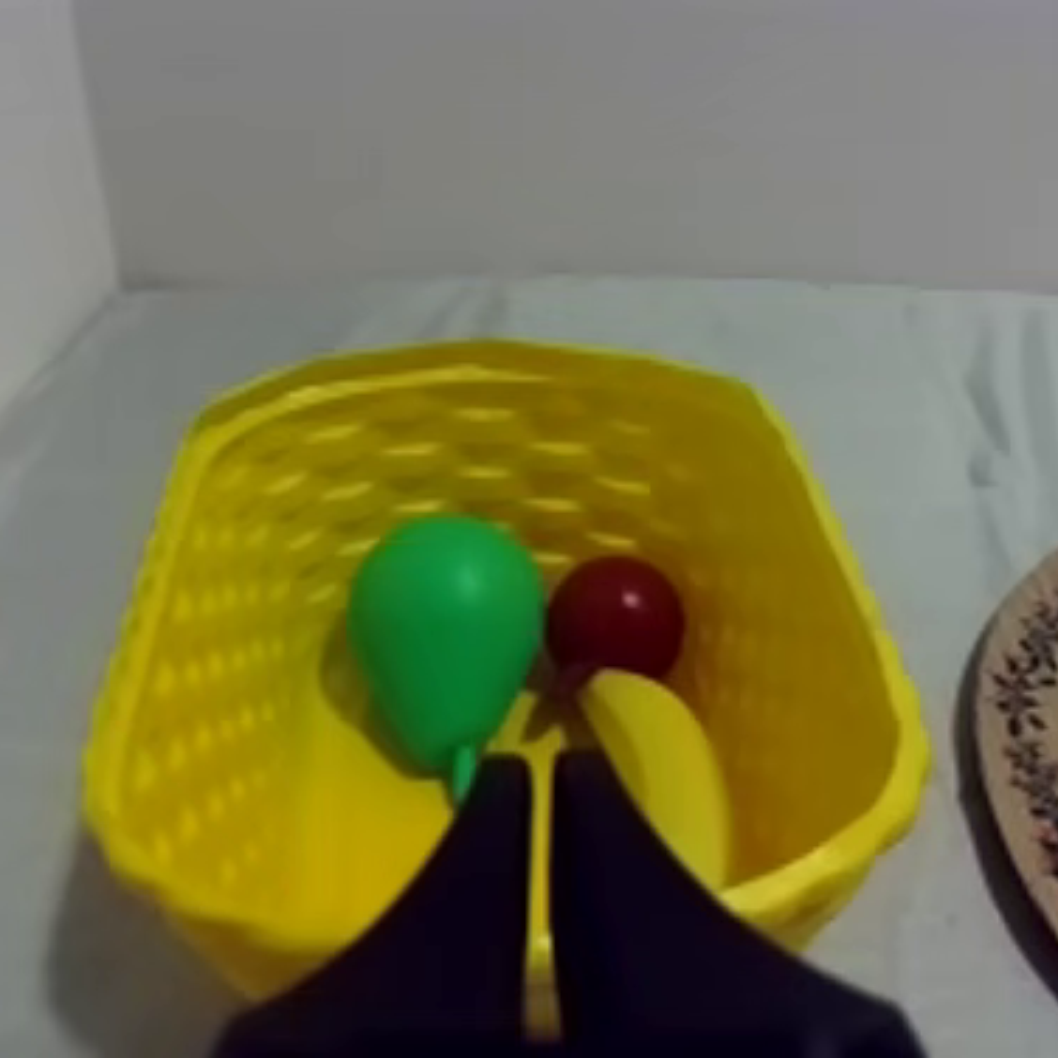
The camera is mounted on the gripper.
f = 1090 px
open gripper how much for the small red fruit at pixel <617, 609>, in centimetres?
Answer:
4.6 cm
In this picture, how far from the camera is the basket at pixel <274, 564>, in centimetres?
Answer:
37.6 cm
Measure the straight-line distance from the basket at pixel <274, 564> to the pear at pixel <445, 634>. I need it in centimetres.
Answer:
7.6 cm
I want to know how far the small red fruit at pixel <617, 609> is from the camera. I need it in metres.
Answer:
0.364 m
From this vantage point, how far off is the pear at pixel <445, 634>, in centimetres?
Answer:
33.9 cm
